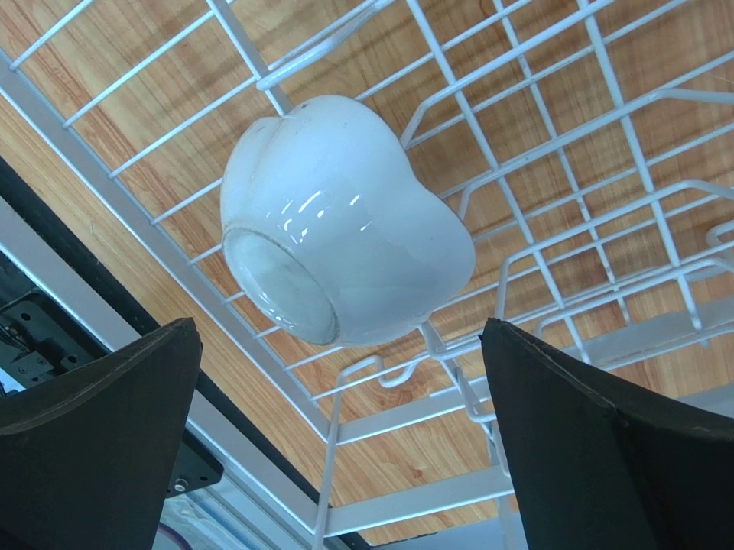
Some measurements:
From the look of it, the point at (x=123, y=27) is 21.7 centimeters from the camera.
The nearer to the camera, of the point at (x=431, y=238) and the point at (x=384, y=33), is the point at (x=431, y=238).
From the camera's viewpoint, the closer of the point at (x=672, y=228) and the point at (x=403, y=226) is the point at (x=403, y=226).
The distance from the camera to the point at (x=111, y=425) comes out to 9.3 centimeters.
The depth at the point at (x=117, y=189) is 20.8 centimeters.
